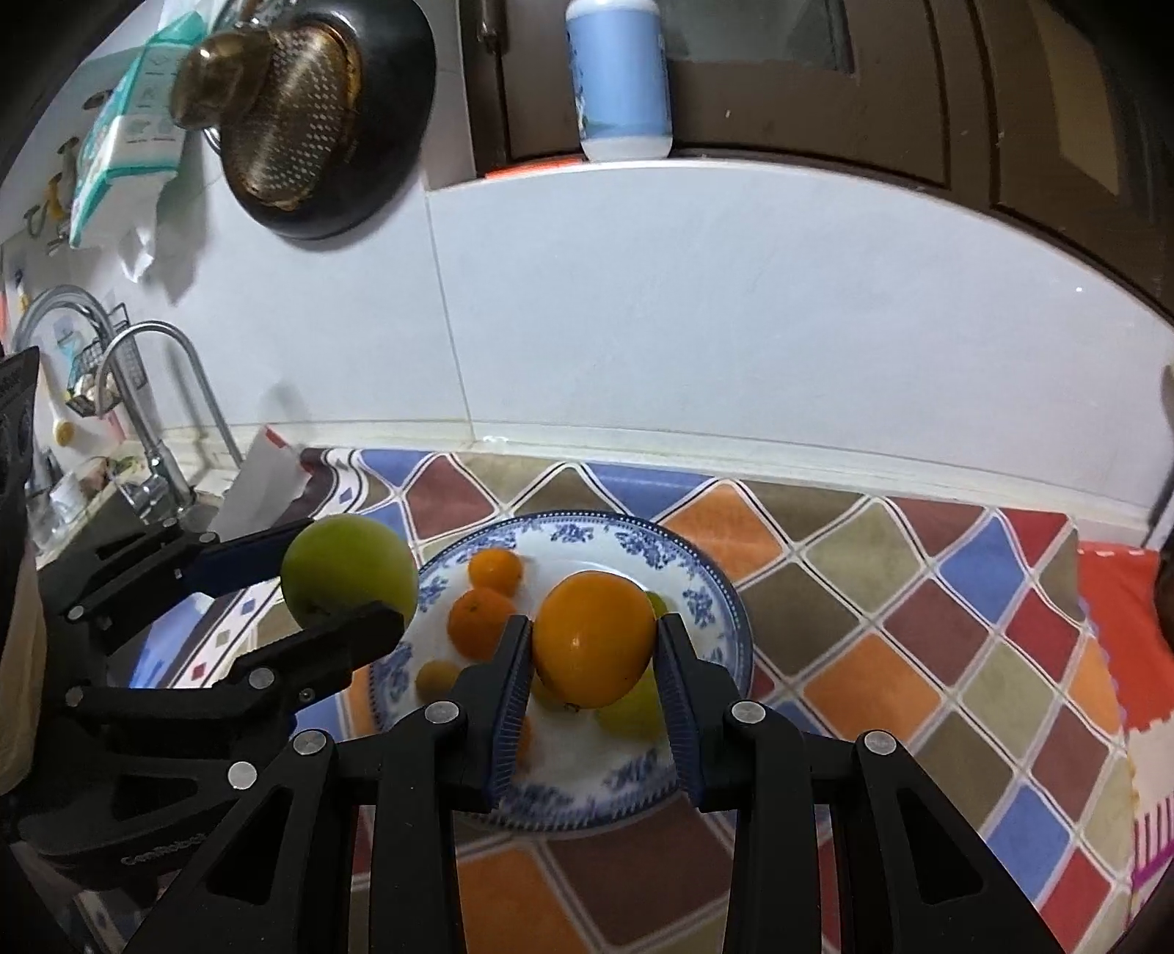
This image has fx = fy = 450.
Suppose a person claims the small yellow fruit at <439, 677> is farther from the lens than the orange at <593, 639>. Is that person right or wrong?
right
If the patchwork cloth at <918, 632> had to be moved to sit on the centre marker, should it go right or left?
left
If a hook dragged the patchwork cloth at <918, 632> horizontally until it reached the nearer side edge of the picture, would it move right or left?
right
